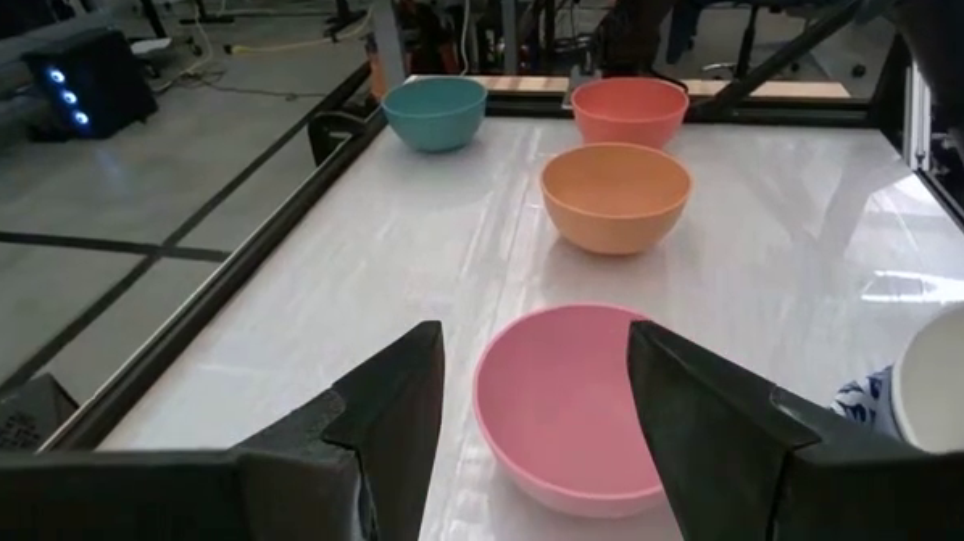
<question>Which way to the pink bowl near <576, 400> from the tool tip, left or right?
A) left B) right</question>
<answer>B</answer>
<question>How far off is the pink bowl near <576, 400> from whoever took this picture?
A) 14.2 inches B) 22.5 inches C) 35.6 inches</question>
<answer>A</answer>
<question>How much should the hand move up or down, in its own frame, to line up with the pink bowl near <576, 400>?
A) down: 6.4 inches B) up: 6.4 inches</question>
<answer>A</answer>
